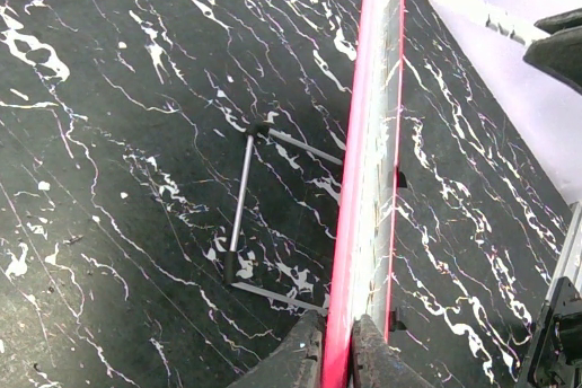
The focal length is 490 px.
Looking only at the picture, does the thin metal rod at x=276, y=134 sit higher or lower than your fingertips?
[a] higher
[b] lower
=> a
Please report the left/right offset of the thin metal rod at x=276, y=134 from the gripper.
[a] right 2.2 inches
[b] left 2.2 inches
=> b
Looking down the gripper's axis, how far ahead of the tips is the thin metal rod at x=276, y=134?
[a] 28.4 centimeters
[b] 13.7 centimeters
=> a
